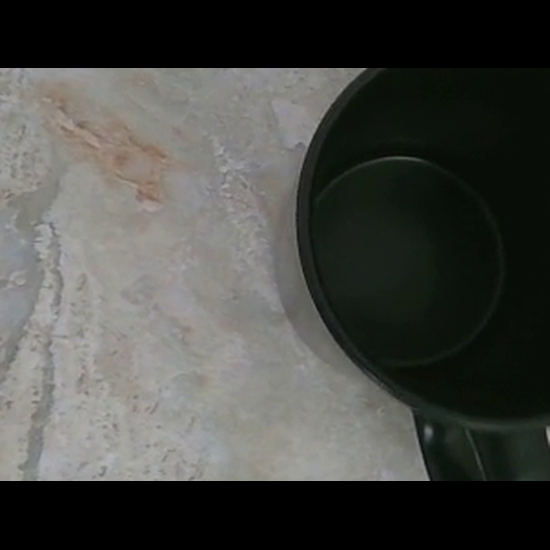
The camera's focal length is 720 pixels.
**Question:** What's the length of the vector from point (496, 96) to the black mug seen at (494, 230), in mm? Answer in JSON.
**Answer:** {"answer_mm": 75}

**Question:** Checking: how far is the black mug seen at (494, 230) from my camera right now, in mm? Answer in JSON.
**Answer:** {"answer_mm": 236}

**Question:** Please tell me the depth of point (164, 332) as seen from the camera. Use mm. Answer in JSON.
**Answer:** {"answer_mm": 233}

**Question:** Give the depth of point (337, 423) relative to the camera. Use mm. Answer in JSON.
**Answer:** {"answer_mm": 234}

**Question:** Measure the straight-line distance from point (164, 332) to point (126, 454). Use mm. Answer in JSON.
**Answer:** {"answer_mm": 41}

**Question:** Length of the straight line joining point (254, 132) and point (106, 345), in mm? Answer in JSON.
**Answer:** {"answer_mm": 86}

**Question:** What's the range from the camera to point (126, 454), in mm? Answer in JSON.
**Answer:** {"answer_mm": 230}

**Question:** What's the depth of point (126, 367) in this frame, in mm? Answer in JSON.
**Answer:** {"answer_mm": 232}

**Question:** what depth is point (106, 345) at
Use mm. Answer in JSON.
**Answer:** {"answer_mm": 232}

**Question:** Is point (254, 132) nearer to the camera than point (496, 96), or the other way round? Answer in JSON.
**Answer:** {"answer": "point (496, 96)"}

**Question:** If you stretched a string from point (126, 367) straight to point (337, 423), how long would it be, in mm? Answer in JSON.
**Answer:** {"answer_mm": 71}

